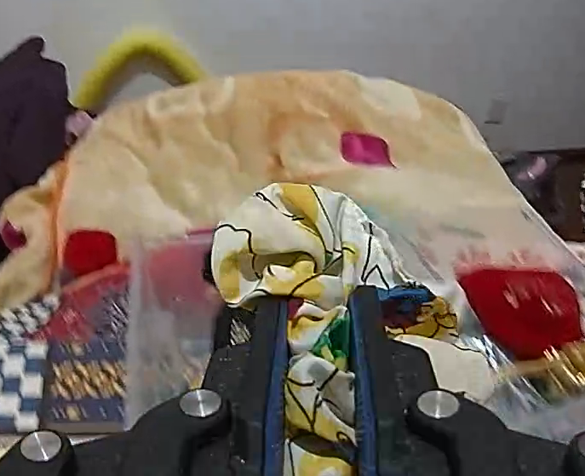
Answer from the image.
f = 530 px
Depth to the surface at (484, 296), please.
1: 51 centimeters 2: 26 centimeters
2
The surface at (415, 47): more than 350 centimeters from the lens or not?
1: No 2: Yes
1
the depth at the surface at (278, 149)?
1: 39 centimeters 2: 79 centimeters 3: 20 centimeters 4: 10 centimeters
2
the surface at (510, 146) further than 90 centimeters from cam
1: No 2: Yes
2
